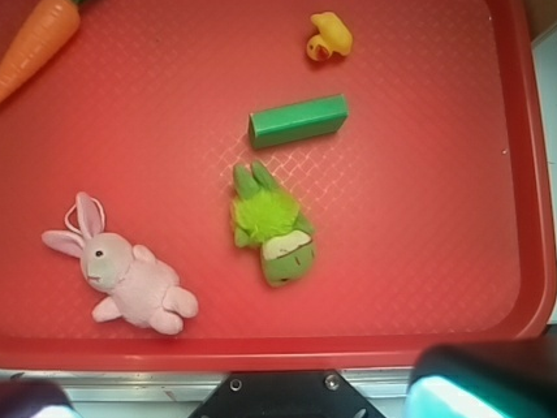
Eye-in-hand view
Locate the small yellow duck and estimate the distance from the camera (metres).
[332, 37], 0.310 m
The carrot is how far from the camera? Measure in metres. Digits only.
0.295
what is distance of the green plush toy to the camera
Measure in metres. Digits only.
0.284
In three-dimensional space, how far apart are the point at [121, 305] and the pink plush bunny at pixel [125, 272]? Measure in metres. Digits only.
0.021
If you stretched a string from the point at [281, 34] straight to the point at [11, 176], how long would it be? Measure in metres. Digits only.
0.224
